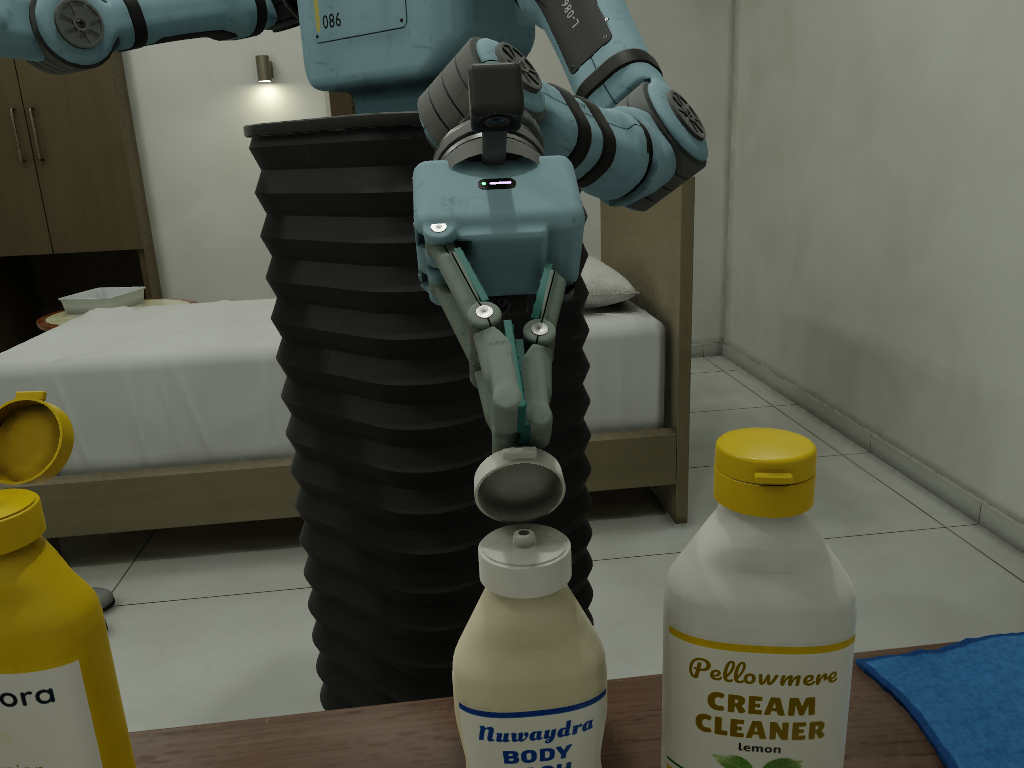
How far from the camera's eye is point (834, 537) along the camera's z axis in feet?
7.682

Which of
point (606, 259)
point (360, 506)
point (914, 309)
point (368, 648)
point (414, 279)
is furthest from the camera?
point (606, 259)

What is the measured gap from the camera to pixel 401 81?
889mm

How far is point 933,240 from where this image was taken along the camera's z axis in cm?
252.0

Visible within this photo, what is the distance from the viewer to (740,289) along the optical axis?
4.106m

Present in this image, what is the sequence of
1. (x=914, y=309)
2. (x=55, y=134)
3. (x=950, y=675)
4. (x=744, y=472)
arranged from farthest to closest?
(x=55, y=134) → (x=914, y=309) → (x=950, y=675) → (x=744, y=472)

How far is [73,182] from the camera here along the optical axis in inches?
143.41

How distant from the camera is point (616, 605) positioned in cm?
204.3

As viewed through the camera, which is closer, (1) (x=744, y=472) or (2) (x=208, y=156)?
(1) (x=744, y=472)

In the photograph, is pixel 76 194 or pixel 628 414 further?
pixel 76 194

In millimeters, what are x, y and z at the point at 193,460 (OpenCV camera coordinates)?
(-927, 223, 2303)

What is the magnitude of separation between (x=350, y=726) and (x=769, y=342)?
3597 millimetres

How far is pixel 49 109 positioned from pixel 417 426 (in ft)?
11.655

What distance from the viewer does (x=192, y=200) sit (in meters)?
3.877

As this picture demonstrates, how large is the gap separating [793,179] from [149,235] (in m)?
3.029

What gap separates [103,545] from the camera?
2491mm

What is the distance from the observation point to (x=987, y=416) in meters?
2.330

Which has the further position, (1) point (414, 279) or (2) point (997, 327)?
(2) point (997, 327)

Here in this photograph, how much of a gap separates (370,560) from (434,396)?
24.7 cm

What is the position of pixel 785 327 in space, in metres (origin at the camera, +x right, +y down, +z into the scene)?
(1.250, -0.258, 3.616)

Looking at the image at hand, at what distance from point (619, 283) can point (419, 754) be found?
211.5 centimetres

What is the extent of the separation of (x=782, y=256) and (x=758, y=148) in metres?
0.571

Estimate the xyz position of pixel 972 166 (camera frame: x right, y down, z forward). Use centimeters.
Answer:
(134.9, -63.7, 231.8)
